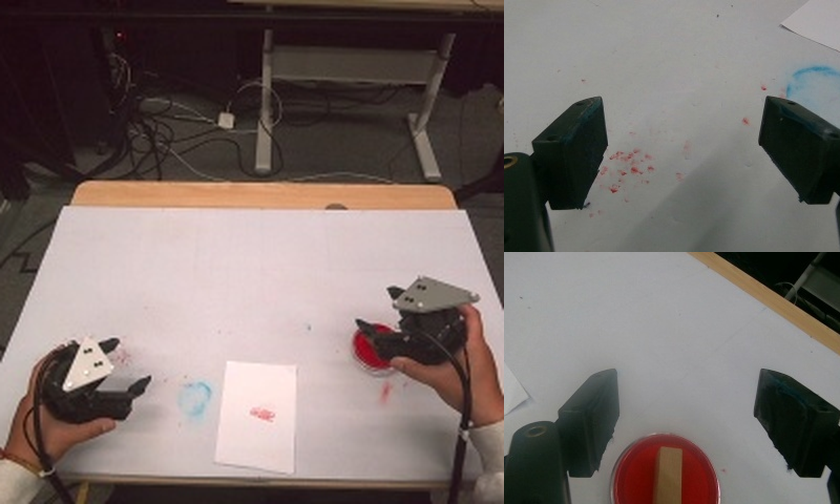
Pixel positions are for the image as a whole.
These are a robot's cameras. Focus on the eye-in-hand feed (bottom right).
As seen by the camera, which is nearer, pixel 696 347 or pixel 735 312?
pixel 696 347

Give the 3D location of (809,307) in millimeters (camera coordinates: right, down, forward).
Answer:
(911, -461, 1506)

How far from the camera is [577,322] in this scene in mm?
246

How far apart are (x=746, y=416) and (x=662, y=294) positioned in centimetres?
19.5

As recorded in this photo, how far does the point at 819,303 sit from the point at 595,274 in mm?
1607

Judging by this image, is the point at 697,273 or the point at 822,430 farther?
the point at 697,273

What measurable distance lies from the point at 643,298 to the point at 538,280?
127 millimetres

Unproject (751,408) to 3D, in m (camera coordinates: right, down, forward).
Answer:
(0.082, 0.032, 0.237)

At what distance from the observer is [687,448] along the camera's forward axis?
18.1 centimetres

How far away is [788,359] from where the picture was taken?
29.8 centimetres

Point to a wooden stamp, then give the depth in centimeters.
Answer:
[669, 475], 14.2 centimeters

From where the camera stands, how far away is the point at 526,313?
0.24 m

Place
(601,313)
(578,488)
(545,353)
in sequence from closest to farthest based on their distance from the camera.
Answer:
(578,488) < (545,353) < (601,313)

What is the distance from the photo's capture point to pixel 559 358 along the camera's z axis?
216mm

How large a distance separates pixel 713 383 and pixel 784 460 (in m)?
0.10

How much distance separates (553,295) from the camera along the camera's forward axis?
0.861ft

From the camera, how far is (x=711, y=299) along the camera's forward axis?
334 millimetres

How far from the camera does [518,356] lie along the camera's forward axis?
0.21 meters
